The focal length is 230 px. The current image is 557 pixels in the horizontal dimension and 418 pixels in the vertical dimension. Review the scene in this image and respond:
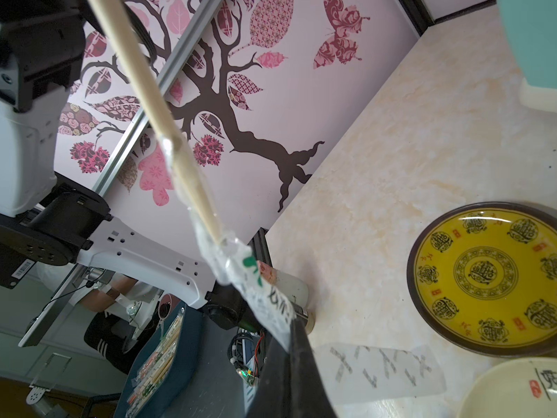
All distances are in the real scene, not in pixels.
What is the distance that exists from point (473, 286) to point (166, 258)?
1.373 feet

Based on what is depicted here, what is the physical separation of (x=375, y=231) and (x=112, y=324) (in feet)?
5.897

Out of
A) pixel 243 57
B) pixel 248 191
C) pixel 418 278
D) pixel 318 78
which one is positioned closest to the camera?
pixel 418 278

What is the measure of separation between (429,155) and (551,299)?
0.242 m

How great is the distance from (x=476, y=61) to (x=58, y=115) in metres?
0.615

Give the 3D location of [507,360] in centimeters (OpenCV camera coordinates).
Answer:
(20.0, 12.3, 19.7)

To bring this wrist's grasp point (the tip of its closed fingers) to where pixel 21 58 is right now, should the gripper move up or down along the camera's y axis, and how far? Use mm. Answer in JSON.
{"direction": "up", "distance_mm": 143}

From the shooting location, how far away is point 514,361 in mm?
182

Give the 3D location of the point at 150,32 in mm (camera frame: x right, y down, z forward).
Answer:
(-296, -384, 547)

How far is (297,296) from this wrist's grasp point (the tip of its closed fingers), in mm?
341

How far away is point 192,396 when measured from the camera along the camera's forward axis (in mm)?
582

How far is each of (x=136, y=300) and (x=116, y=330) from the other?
1.581 ft

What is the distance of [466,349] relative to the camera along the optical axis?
213mm

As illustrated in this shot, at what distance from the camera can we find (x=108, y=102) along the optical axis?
0.579 metres

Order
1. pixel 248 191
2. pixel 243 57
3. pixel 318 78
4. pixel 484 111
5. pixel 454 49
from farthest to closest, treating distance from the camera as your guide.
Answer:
pixel 248 191 > pixel 318 78 > pixel 243 57 > pixel 454 49 > pixel 484 111

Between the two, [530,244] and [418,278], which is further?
[418,278]

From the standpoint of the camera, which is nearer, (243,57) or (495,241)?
(495,241)

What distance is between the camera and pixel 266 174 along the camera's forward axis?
72.5cm

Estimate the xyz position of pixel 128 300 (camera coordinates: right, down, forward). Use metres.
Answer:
(-0.762, 0.435, 1.254)

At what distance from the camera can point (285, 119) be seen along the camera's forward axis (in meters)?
0.672

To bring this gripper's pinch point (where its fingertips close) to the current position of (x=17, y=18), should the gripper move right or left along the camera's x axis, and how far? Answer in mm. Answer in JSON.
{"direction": "left", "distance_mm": 172}

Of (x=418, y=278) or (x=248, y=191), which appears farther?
(x=248, y=191)

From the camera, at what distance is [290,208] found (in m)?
0.692

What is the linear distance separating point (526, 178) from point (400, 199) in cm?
15.2

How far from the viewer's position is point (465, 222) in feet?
0.891

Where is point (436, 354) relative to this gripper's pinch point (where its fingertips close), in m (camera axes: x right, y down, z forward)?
(0.161, 0.094, 0.145)

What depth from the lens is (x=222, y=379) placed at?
0.520 m
